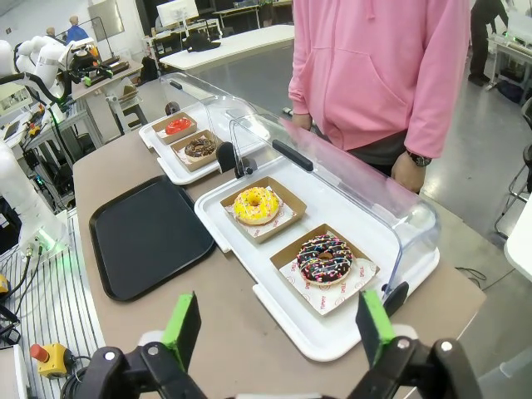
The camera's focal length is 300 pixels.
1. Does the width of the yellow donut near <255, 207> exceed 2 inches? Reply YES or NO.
YES
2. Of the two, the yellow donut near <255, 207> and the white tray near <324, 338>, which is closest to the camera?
white tray
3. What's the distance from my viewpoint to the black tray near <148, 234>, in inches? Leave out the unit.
27.2
